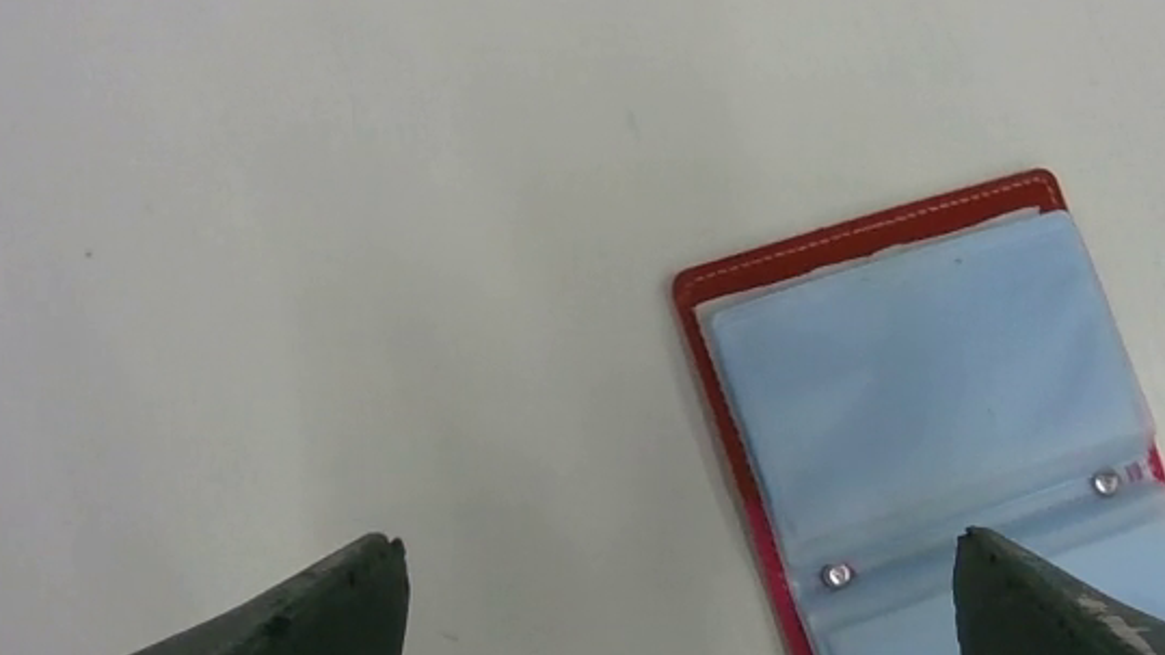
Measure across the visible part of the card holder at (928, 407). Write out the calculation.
Real span ≈ 10.3 cm
Opposite edges: (774, 601), (1164, 475)
Span in pixels = sqrt((1164 - 774)^2 + (601 - 475)^2) = 410 px
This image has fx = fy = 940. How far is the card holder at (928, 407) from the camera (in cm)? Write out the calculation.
Distance = focal length * real span / span in pixels = 940 * 10.3 / 410 = 23.6 cm
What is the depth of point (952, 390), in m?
0.222
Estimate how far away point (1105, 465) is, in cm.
23.0
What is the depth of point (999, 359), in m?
0.222
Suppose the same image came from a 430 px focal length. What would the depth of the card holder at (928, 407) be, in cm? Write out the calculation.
Distance = focal length * real span / span in pixels = 430 * 10.3 / 410 = 10.8 cm
